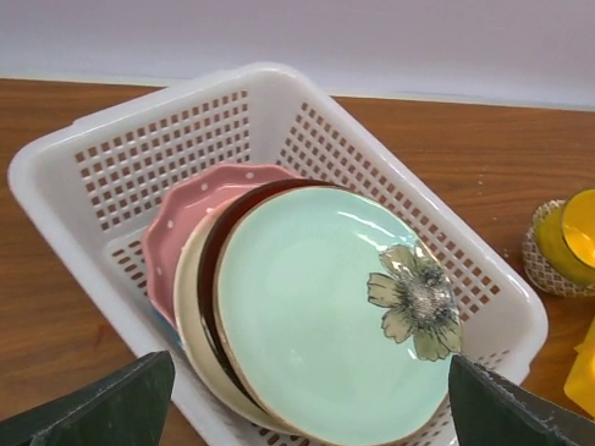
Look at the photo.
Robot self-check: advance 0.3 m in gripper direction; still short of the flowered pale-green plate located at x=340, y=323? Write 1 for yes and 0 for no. 0
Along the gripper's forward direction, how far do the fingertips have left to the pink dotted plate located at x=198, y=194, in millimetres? It's 253 mm.
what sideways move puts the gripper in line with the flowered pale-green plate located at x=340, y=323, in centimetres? My estimate is 1.3 cm right.
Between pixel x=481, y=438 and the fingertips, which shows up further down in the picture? Pixel x=481, y=438 is further down in the picture.
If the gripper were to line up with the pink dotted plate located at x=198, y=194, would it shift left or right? Left, as far as I can tell.
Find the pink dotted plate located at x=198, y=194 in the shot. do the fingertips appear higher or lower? In the shot, the fingertips appear lower than the pink dotted plate located at x=198, y=194.
